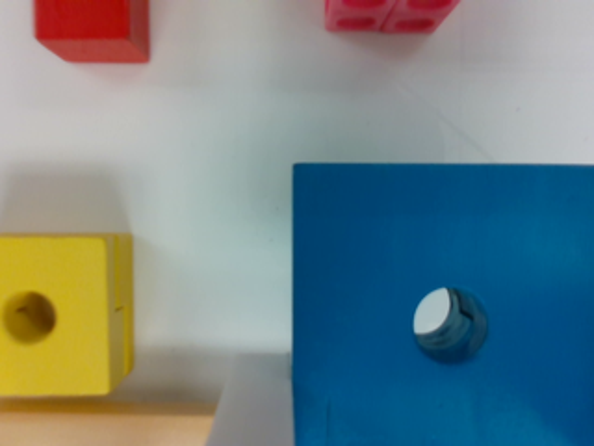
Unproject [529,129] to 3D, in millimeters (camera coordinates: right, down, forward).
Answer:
(85, -34, 210)

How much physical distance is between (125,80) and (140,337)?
0.305ft

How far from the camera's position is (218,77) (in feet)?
0.672

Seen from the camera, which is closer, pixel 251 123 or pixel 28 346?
pixel 28 346

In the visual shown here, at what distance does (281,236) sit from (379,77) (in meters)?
0.068

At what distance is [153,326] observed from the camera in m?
0.210

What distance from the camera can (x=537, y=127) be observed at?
0.688 feet

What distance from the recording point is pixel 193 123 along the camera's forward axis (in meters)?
0.206

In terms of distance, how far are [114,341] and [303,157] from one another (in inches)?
3.57

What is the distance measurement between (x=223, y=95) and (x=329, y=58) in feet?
0.133

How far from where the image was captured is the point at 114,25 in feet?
0.577

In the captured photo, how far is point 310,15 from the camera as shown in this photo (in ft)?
0.670

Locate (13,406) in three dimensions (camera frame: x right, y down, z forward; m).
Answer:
(-0.097, 0.063, 0.195)

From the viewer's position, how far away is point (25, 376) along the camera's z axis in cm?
18.1

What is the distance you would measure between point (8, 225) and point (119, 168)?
0.147ft

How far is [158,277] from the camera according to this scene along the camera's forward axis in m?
0.209

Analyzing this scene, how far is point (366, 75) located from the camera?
0.678 feet

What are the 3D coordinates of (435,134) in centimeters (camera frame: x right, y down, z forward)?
(5.0, -3.2, 20.9)

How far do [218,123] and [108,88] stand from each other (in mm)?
40

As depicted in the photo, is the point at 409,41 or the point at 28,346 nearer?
the point at 28,346

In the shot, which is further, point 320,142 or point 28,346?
point 320,142
